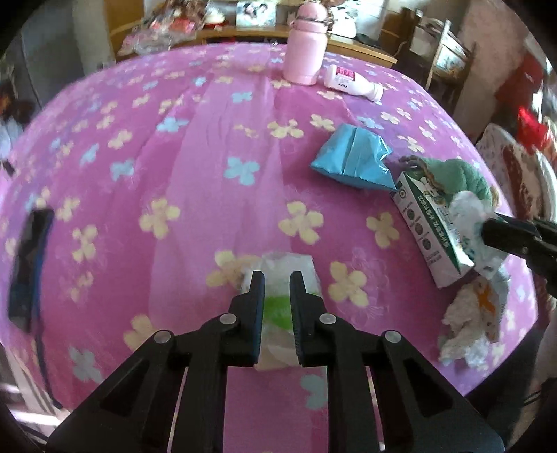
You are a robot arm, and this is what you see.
Question: Give me the range from the camera to the white pack at x=284, y=300. A rough figure will do.
Answer: approximately 13 cm

Question: The pink flowered tablecloth at x=194, y=146 is how far from the camera? A rough figure will do.
Answer: approximately 22 cm

Question: Let me know the depth of point x=436, y=183. A rough figure will do.
Answer: approximately 17 cm

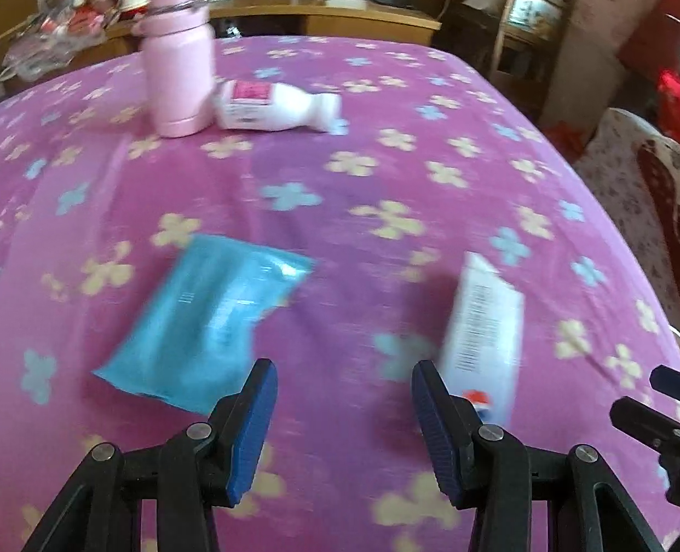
Question: Give me the range from the camera to point x=526, y=399. A rough figure will do.
Answer: approximately 18 cm

Question: The long white carton at x=485, y=336 is how far from the camera? A rough figure will do.
Answer: approximately 18 cm

Question: Let me know the depth of the light-blue packet at x=208, y=322. A rough figure will do.
Answer: approximately 15 cm

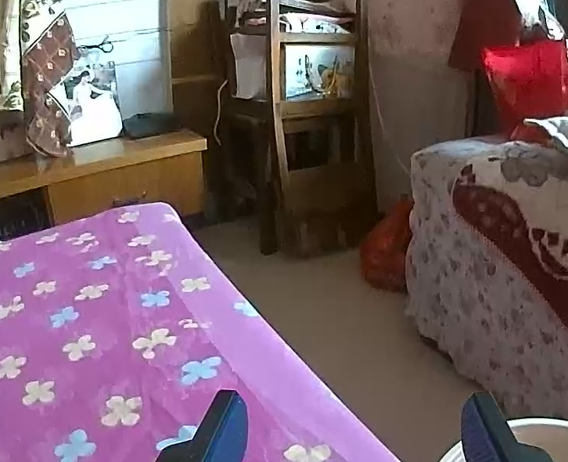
Question: Give me the range from the camera to point x=422, y=301. A rough figure will do.
Answer: approximately 110 cm

Question: Point x=414, y=414 is how far from the camera? A rough figure will do.
Answer: approximately 93 cm

Question: Let me know the depth of point x=400, y=397. A rough figure will do.
Answer: approximately 99 cm

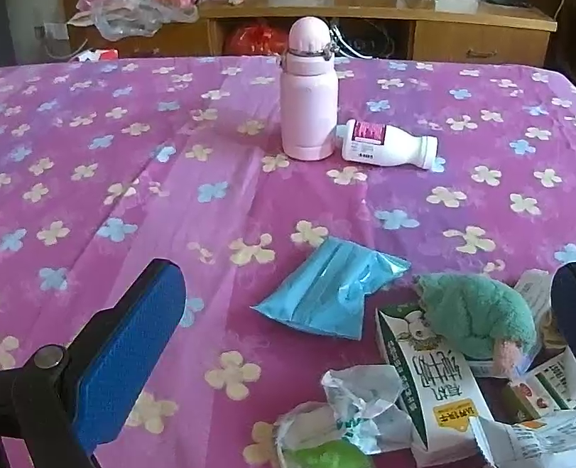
Question: Give me the range from the camera to the purple flowered table at x=90, y=180. A rough figure will do.
Answer: approximately 52 cm

Question: The white bottle at x=388, y=145 is how far from the camera? A rough figure will do.
Answer: approximately 48 cm

Question: Let me know the depth of the milk carton at x=435, y=383. A rough figure will do.
Answer: approximately 26 cm

